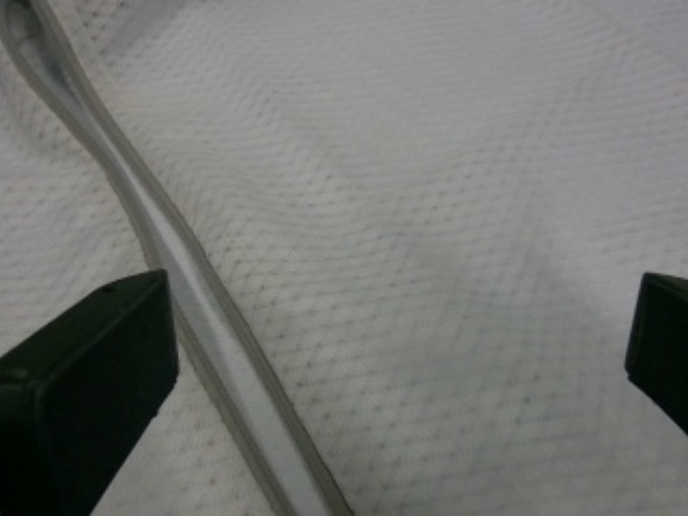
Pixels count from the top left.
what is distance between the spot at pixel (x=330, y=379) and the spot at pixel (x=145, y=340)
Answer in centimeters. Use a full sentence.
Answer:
distance from the spot at pixel (x=330, y=379) to the spot at pixel (x=145, y=340) is roughly 7.7 cm
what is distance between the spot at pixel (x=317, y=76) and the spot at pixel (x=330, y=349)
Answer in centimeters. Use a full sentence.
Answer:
distance from the spot at pixel (x=317, y=76) to the spot at pixel (x=330, y=349) is roughly 12.7 cm
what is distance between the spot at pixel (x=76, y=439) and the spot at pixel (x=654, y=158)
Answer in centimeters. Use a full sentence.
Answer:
distance from the spot at pixel (x=76, y=439) to the spot at pixel (x=654, y=158) is roughly 20.6 cm
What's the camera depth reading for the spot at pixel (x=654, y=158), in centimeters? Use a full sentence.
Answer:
The distance from the camera to the spot at pixel (x=654, y=158) comes out to 17.9 cm.
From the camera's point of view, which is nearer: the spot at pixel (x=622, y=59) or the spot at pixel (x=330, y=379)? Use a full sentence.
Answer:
Out of the spot at pixel (x=622, y=59) and the spot at pixel (x=330, y=379), closest to the camera is the spot at pixel (x=330, y=379).
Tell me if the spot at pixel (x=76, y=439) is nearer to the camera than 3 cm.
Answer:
no
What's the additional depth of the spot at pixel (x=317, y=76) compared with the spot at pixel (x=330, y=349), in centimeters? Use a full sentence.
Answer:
Along the depth axis, the spot at pixel (x=317, y=76) lies beyond the spot at pixel (x=330, y=349) by 6.0 cm.
